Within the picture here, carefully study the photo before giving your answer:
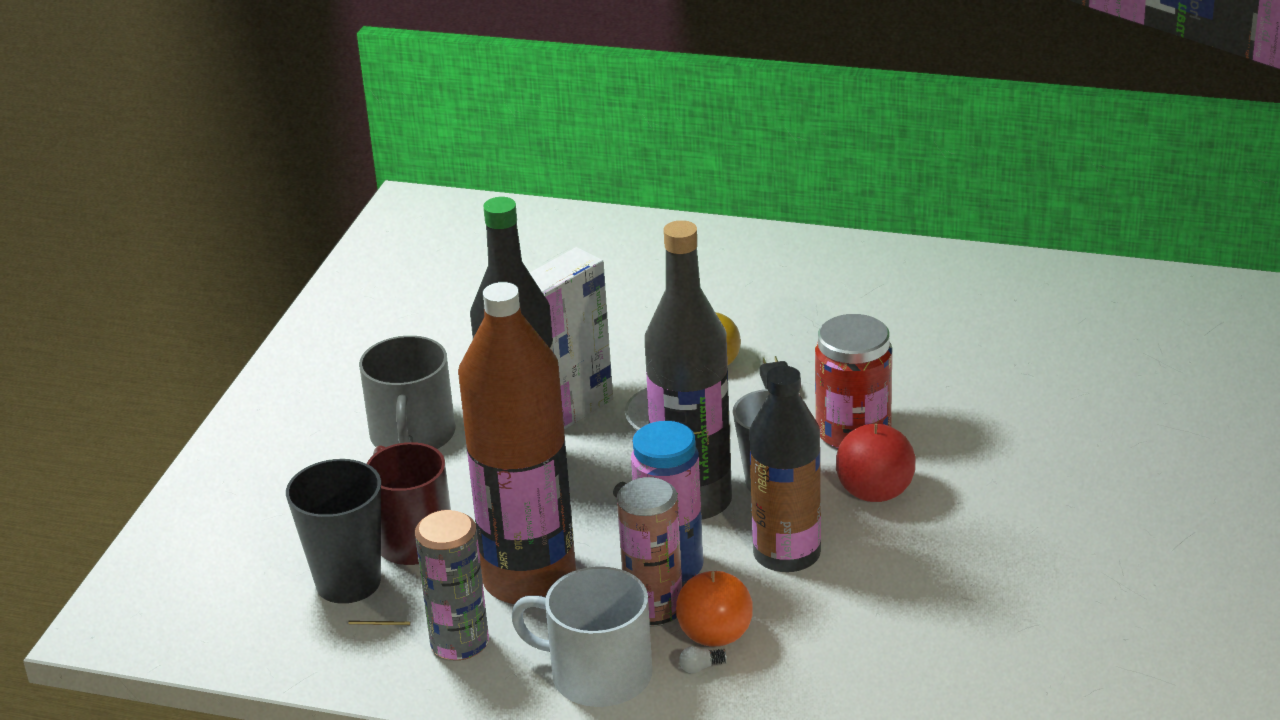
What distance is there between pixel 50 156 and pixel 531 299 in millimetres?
2471

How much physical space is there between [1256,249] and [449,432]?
90.0 cm

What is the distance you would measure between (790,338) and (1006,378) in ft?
0.771

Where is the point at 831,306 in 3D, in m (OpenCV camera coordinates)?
(0.208, -0.058, 2.447)

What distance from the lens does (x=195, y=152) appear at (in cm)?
430.7

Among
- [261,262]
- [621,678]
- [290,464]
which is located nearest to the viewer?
[621,678]

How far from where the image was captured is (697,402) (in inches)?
81.63

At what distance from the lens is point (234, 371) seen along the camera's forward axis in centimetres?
367.8

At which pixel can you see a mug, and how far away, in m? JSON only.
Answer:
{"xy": [407, 392], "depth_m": 2.216}

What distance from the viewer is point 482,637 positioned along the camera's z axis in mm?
1998

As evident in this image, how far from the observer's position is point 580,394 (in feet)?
7.479

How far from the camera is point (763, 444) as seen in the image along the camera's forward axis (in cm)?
200.8

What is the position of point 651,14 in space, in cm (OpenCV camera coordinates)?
(2.4, -72.1, 470.7)

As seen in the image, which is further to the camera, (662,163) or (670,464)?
(662,163)

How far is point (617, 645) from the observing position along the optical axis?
1.908m

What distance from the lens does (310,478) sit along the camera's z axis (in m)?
2.068

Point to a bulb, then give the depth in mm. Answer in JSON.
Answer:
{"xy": [700, 658], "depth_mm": 1960}

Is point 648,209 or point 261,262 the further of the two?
point 261,262

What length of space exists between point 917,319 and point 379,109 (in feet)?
2.313
